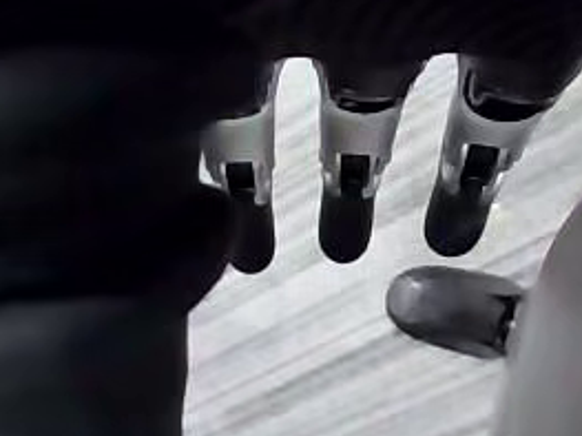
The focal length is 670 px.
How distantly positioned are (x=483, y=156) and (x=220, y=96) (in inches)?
4.11

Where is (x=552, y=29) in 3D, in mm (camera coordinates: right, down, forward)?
(34, -24, 93)

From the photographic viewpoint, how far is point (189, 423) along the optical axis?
666 millimetres

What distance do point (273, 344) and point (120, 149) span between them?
0.599m

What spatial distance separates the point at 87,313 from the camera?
6.2 cm

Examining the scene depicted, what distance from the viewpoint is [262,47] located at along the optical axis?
75 mm

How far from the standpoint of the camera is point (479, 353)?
0.559 m

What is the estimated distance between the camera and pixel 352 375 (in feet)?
2.005

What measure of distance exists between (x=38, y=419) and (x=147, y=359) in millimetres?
12

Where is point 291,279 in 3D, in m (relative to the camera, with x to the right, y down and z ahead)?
(0.000, 0.059, 0.643)

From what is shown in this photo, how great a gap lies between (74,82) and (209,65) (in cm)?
1.2

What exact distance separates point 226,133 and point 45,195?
0.332 ft

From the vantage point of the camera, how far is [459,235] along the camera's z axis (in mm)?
201

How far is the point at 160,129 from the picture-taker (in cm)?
6.0

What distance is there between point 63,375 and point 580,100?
56.7 cm

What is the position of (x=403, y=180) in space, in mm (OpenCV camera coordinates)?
(100, -32, 610)

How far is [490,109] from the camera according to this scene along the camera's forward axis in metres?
0.135

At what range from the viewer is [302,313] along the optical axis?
636mm
